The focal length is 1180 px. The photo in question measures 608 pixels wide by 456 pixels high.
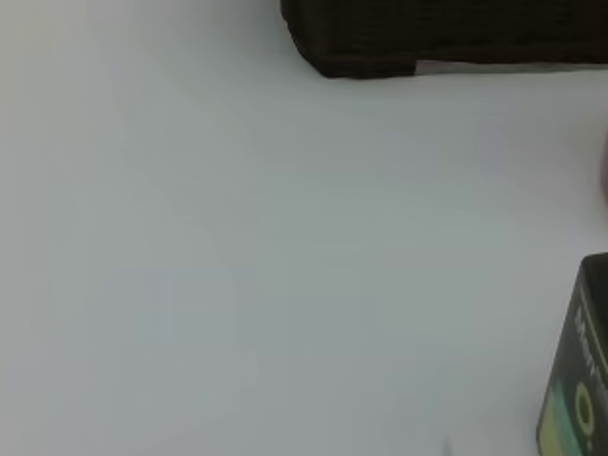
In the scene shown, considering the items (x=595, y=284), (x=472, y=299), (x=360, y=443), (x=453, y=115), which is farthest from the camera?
(x=453, y=115)

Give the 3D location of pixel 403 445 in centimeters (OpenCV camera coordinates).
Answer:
(3.5, 7.8, 42.3)

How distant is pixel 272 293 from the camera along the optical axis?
18.39 inches

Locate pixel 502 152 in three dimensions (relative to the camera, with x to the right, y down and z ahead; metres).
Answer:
(0.086, -0.033, 0.520)

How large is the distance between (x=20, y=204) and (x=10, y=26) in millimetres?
119

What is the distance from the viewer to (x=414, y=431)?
42.7 cm

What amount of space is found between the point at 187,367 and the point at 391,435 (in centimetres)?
8.0

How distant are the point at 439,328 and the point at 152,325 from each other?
11.1 cm

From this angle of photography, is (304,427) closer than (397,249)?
Yes

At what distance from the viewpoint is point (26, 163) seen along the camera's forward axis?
0.51 metres

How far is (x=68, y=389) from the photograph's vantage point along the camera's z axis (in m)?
0.44

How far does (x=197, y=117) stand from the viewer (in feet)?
1.75

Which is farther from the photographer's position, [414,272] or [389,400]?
[414,272]

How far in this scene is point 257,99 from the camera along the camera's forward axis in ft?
1.77

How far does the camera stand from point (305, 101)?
54.0 centimetres

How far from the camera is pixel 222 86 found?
0.55m

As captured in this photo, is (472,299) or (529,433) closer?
(529,433)

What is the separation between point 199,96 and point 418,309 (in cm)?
15.3

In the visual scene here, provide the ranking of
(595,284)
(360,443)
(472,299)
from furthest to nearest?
(472,299) → (360,443) → (595,284)

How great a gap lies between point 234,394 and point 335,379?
0.125ft

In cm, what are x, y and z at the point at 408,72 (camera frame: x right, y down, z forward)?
(4.8, -7.2, 54.7)

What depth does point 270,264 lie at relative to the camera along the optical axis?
0.48 meters

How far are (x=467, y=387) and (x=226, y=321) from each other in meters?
0.10
